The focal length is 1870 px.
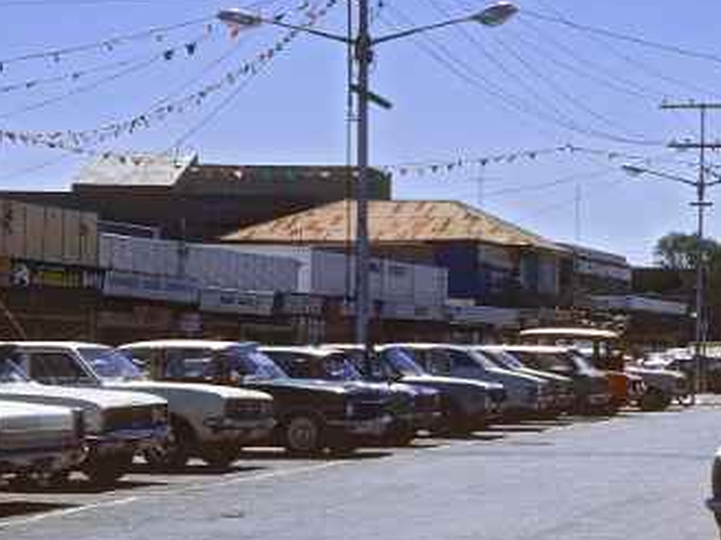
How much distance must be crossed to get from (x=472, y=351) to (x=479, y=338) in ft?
114

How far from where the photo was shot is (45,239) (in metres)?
40.4

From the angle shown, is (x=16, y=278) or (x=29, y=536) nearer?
(x=29, y=536)

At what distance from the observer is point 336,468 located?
24919 mm

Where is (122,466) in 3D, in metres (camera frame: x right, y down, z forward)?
(-2.77, 2.29, 21.97)

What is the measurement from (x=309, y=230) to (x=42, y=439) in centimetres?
6147

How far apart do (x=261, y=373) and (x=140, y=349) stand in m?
1.91

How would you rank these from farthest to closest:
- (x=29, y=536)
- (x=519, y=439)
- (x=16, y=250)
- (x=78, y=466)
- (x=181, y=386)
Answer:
(x=16, y=250)
(x=519, y=439)
(x=181, y=386)
(x=78, y=466)
(x=29, y=536)

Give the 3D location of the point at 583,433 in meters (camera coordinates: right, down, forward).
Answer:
(4.32, 3.17, 36.04)

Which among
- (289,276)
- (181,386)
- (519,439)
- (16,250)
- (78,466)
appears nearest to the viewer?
(78,466)

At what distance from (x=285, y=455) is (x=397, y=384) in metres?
3.01

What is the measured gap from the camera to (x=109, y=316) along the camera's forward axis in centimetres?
4216

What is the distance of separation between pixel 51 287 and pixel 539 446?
1161 centimetres

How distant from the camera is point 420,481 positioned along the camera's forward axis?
22.4 metres

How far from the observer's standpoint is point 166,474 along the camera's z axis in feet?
79.3

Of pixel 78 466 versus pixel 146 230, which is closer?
pixel 78 466

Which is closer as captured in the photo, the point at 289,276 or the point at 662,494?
the point at 662,494

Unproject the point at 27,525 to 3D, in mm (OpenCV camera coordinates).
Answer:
(-3054, 2352, 17333)

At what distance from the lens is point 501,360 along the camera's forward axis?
134ft

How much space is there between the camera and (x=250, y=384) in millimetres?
27124

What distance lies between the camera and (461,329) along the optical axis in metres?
69.7

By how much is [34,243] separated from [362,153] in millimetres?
7206

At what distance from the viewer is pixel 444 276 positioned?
229 feet
